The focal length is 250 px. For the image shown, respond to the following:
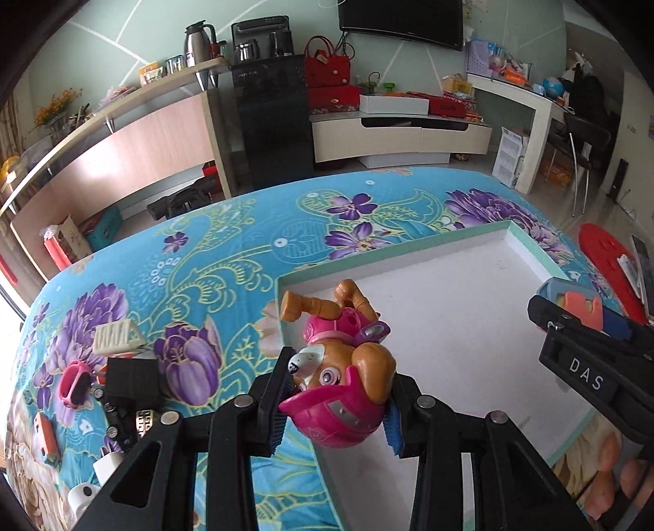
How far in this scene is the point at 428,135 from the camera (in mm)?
1219

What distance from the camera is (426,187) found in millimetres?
348

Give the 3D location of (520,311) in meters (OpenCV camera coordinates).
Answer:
(0.191, 0.024, 0.201)

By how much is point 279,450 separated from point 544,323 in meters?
0.199

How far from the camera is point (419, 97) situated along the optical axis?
114.7cm

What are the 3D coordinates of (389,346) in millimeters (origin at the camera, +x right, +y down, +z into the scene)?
(46, 47, 193)

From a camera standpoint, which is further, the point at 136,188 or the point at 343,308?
the point at 136,188

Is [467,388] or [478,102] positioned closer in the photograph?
[467,388]

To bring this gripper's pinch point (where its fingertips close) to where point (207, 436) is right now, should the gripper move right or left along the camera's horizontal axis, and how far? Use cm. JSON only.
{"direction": "left", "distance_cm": 3.9}

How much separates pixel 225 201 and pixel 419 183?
1.006ft

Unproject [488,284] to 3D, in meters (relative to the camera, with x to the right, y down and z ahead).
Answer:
(0.163, -0.004, 0.225)

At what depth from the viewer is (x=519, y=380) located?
15.8 cm

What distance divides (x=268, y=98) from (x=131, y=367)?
44.98 inches

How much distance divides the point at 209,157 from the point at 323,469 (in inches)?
56.48

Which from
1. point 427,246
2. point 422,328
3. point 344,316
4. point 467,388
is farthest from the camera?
point 427,246

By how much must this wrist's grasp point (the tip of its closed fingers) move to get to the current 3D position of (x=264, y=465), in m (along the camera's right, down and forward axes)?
(-0.046, 0.088, 0.007)

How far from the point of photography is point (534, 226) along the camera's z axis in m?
0.290

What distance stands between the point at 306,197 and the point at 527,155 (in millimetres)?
1672

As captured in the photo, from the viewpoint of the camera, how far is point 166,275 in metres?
0.259

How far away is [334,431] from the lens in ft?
0.247

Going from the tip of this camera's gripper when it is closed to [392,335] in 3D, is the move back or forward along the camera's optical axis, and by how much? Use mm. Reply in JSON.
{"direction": "forward", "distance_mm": 68}

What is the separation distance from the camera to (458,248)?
25.3cm

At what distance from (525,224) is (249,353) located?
41.0 centimetres

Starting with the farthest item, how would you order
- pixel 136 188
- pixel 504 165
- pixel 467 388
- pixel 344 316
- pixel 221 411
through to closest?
pixel 504 165
pixel 136 188
pixel 467 388
pixel 344 316
pixel 221 411

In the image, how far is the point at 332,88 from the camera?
103.9 cm

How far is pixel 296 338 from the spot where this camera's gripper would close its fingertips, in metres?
0.077
